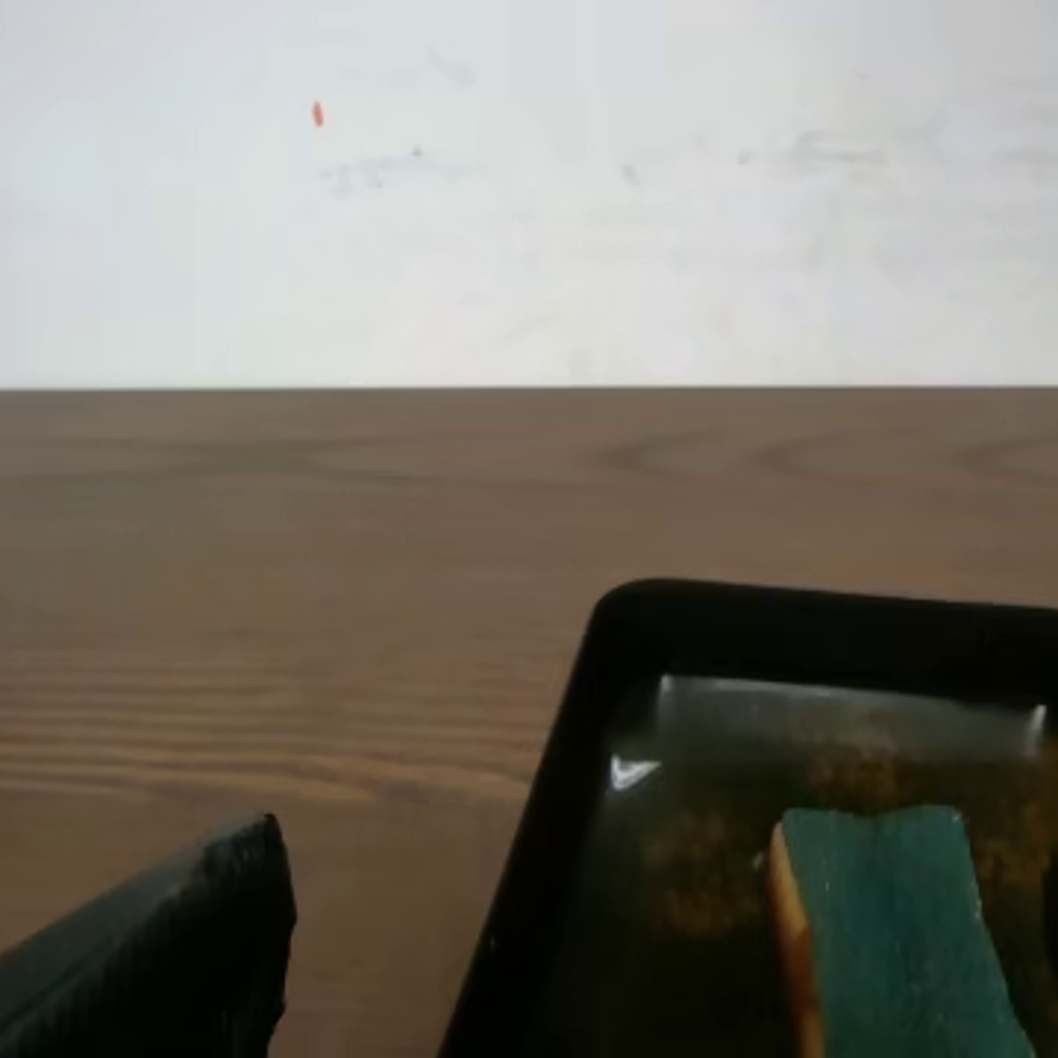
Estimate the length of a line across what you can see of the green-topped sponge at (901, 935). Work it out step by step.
Actual span ≈ 4.6 cm
Endpoints: (807, 960), (981, 915)
Span in the image = √((981 - 807)² + (960 - 915)²) = 180 px
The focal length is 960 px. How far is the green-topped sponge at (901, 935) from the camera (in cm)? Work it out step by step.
Distance = focal length · actual span / span in the image = 960 · 4.6 / 180 = 24.5 cm
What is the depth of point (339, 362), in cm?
59.4
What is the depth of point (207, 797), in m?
0.32
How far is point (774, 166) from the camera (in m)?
0.53
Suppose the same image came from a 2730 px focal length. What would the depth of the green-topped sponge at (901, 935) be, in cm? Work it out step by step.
Distance = focal length · actual span / span in the image = 2730 · 4.6 / 180 = 69.8 cm
